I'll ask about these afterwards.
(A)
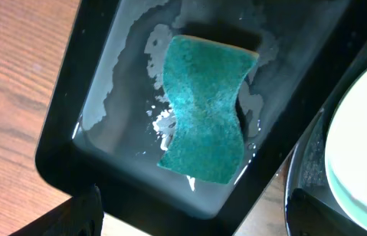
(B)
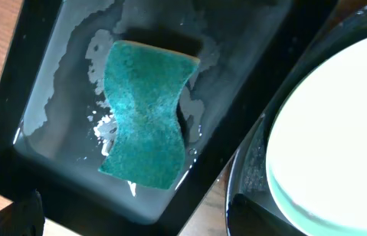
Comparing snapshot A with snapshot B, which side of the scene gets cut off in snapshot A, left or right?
right
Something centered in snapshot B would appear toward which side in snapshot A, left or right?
right
